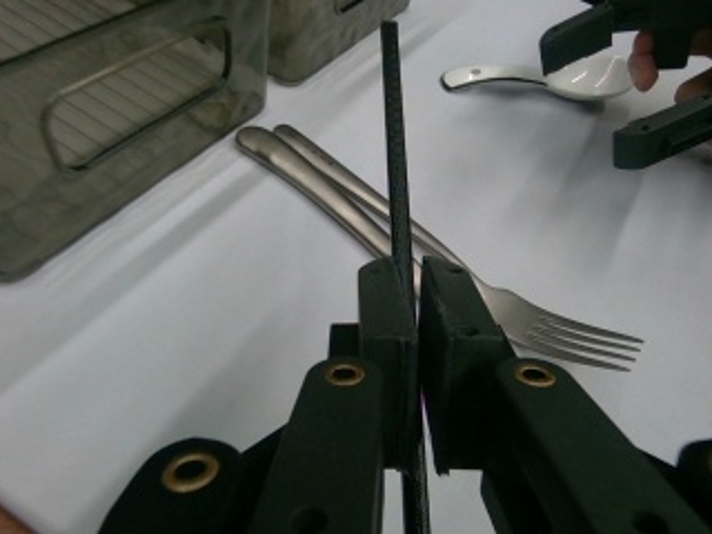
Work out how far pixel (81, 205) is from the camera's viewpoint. The estimated depth of pixel (81, 205) from the camera is 18.0 cm.
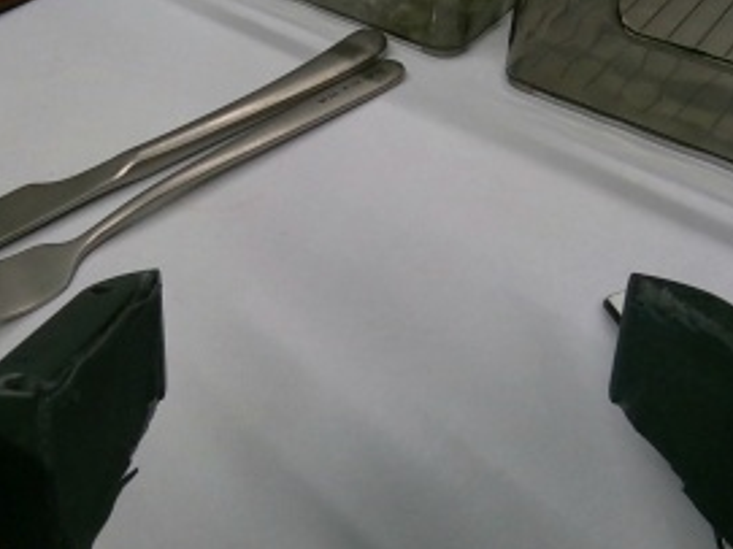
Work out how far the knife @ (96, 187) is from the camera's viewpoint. The estimated depth of the knife @ (96, 187) from the camera is 18.1 cm.
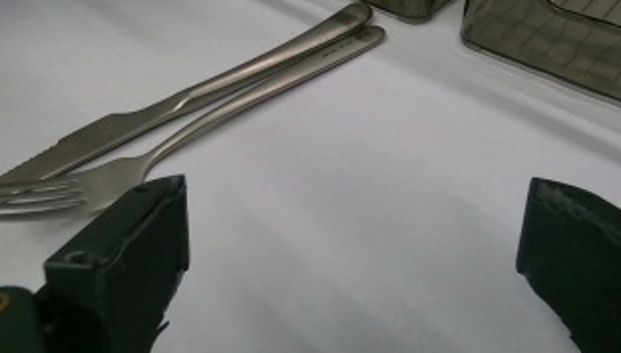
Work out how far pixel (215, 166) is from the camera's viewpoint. The estimated depth of pixel (215, 166) from the camera is 17.3 cm.
